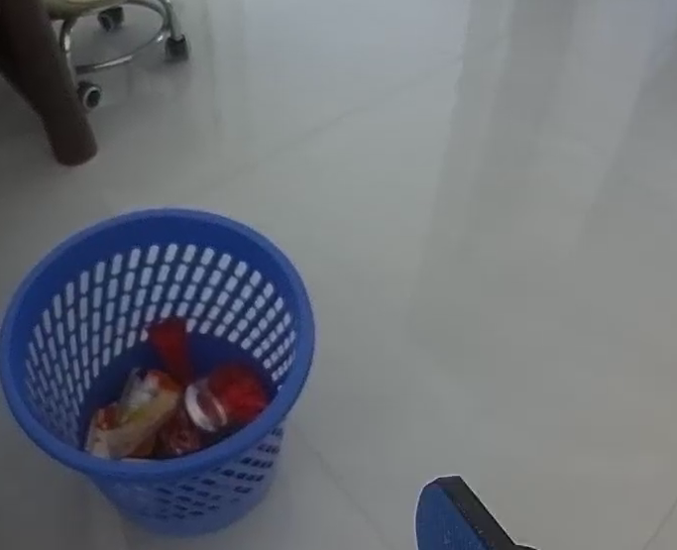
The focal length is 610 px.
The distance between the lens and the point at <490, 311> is 0.815 meters.
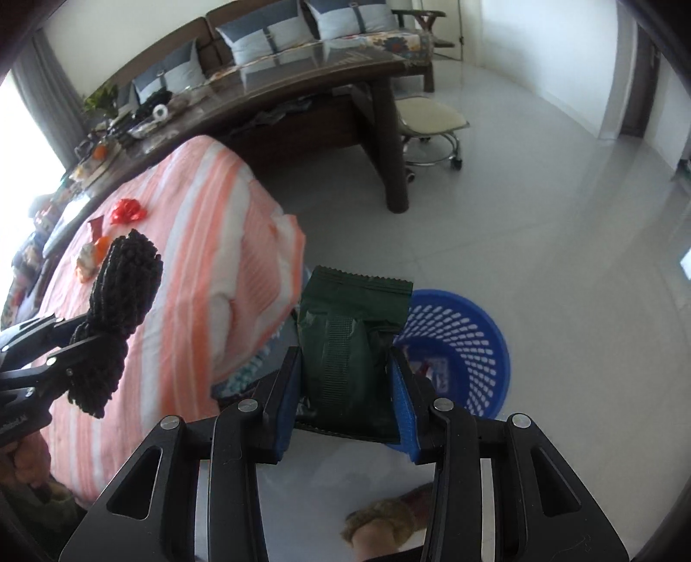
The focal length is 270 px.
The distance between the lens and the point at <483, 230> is 0.736 meters.
